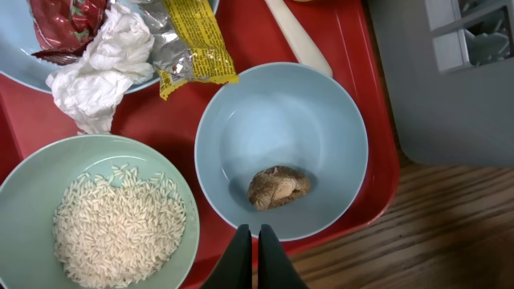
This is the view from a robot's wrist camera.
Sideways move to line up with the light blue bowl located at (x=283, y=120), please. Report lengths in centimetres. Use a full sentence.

The side-to-side move that centers the gripper on the light blue bowl located at (x=283, y=120) is 2.2cm right.

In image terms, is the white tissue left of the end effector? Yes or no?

Yes.

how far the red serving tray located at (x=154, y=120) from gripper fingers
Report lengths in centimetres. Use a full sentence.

From the end effector fingertips to the red serving tray it is 14.6cm.

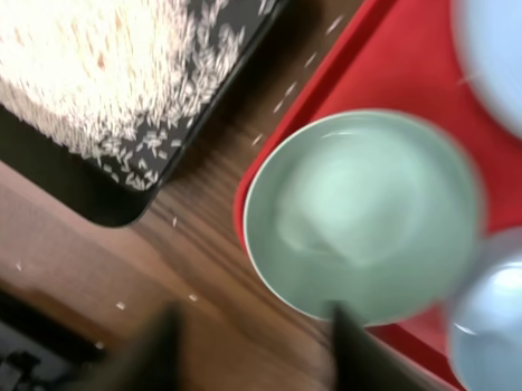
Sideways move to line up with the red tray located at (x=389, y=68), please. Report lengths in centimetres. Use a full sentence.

The side-to-side move that centers the gripper on the red tray is 7.6cm right.

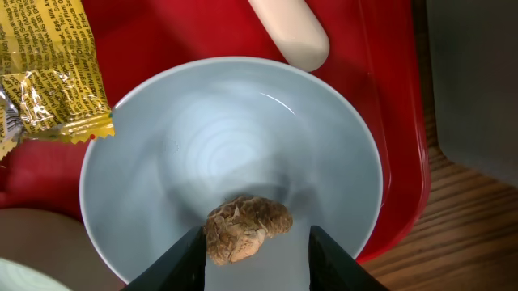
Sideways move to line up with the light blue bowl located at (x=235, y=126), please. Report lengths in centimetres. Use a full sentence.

The side-to-side move that centers the gripper on the light blue bowl is 1.2cm left.

